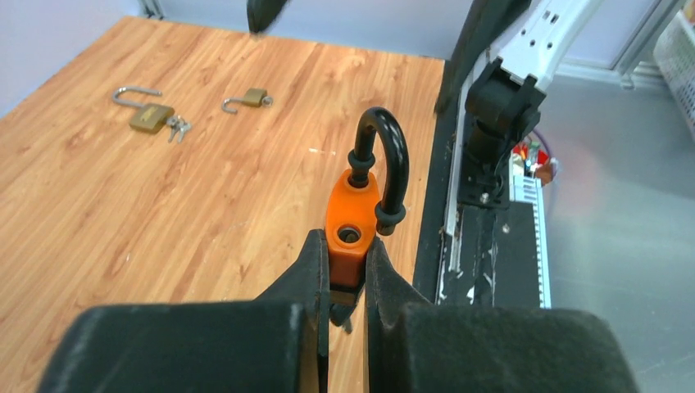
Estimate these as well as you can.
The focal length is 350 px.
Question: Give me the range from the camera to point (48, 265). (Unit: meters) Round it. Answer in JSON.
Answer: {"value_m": 0.43}

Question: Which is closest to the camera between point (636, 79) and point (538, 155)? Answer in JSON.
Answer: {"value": "point (538, 155)"}

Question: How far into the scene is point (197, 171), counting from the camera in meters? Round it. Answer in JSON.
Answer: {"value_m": 0.52}

